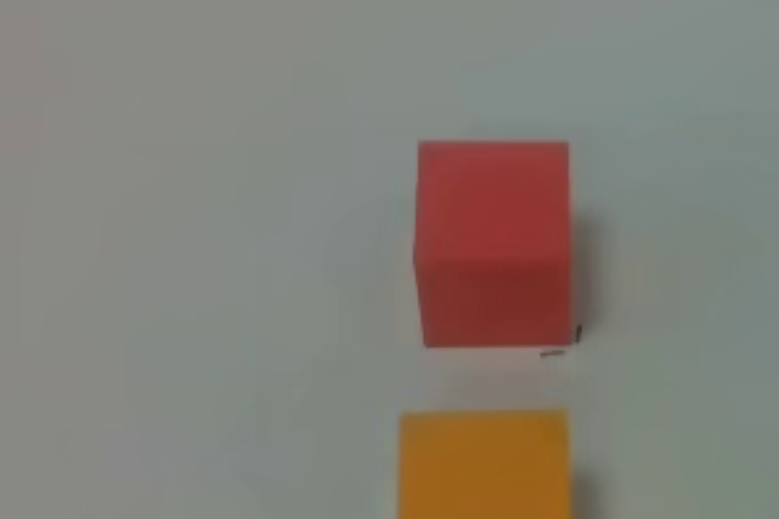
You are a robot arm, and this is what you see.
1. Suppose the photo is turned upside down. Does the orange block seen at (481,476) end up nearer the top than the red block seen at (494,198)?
yes
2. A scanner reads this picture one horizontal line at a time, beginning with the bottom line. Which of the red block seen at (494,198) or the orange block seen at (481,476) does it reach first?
the orange block
